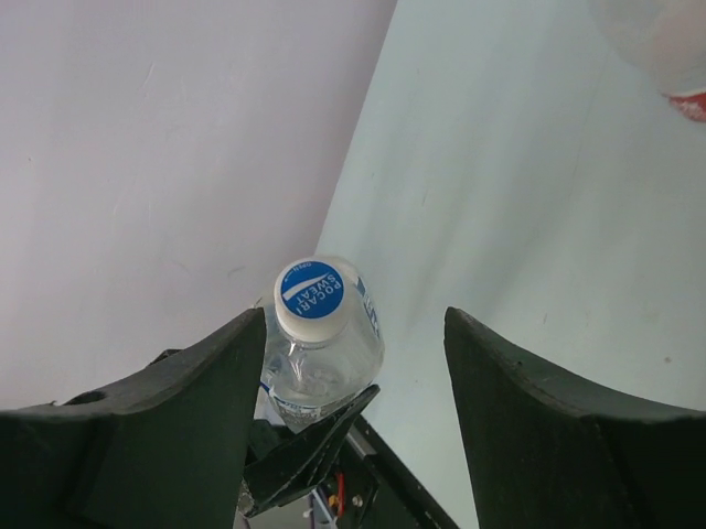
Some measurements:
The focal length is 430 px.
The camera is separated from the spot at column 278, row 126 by 76 centimeters.
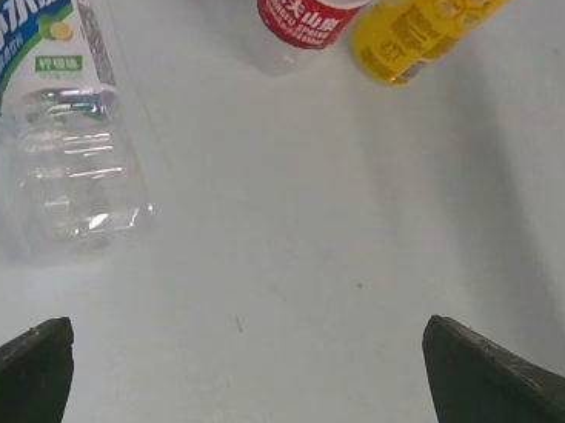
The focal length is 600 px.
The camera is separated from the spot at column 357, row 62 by 52 centimeters.
